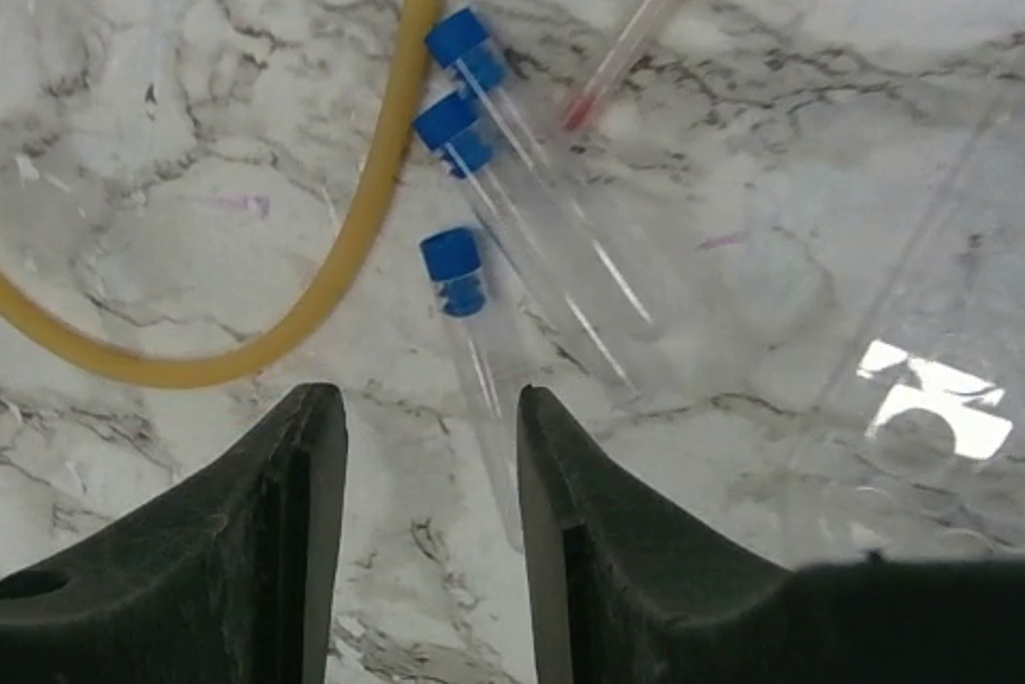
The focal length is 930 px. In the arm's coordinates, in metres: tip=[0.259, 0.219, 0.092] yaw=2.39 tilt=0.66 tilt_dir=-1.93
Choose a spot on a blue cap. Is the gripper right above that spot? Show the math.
Blue cap: pixel (458, 41)
Spot straight below the gripper: (531, 283)
Error right in the image: about -0.014 m
Error up in the image: about 0.056 m
Image right, in the arm's axes = (cos(yaw), sin(yaw)) = (cos(2.39), sin(2.39)) = (-0.731, 0.683)
Image up, in the arm's axes = (-sin(yaw), cos(yaw)) = (-0.683, -0.731)
Move = error right * image right + error up * image up = -0.014 * (-0.731, 0.683) + 0.056 * (-0.683, -0.731) = (-0.028, -0.050) m
Target = tip + move = (0.259, 0.219) + (-0.028, -0.050) = (0.231, 0.169) m
Length of the move = sqrt((-0.028)^2 + (-0.050)^2) = 0.057 m
Lined up (within 0.02 m)? 0.057 >= 0.02, so no
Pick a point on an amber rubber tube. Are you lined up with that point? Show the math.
Amber rubber tube: pixel (163, 372)
Spot straight below the gripper: (531, 283)
Error right in the image: about -0.104 m
Error up in the image: about -0.034 m
Image right, in the arm's axes = (cos(yaw), sin(yaw)) = (cos(2.39), sin(2.39)) = (-0.731, 0.683)
Image up, in the arm's axes = (-sin(yaw), cos(yaw)) = (-0.683, -0.731)
Move = error right * image right + error up * image up = -0.104 * (-0.731, 0.683) + (-0.034) * (-0.683, -0.731) = (0.099, -0.046) m
Target = tip + move = (0.259, 0.219) + (0.099, -0.046) = (0.358, 0.173) m
Length of the move = sqrt(0.099^2 + (-0.046)^2) = 0.109 m
Lined up (within 0.02 m)? 0.109 >= 0.02, so no
